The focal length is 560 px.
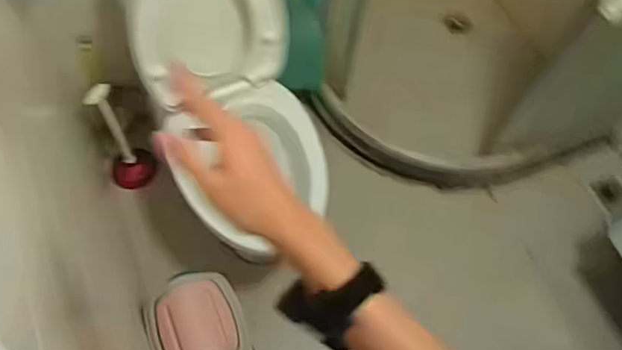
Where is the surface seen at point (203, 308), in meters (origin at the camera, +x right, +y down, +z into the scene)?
(-0.253, 0.313, 1.294)

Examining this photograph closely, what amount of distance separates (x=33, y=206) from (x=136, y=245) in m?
0.32

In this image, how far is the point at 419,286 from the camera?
1894 millimetres

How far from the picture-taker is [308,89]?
1.79m

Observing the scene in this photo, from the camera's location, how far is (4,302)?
497mm

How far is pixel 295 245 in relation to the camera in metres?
0.42

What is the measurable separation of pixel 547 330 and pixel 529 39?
946 mm

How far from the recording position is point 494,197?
67.45 inches

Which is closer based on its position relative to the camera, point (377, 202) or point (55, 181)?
point (55, 181)

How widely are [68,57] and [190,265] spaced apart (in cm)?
65.0

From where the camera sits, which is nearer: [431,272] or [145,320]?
[145,320]

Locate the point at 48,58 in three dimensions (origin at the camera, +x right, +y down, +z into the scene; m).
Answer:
(-0.615, -0.273, 1.291)

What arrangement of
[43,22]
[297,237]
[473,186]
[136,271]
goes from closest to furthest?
[297,237], [43,22], [136,271], [473,186]

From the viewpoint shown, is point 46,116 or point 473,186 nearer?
point 46,116

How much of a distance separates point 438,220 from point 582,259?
1.411 ft

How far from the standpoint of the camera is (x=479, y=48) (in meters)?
1.96

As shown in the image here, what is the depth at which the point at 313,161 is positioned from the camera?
4.628 ft

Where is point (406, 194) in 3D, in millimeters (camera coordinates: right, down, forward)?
(317, 65, 1870)

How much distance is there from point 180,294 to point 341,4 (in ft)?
2.89

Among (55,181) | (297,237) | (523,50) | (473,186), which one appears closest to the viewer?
(297,237)

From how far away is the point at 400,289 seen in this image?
6.229 feet

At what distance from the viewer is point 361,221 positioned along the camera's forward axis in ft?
6.26

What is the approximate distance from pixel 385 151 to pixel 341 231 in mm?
312
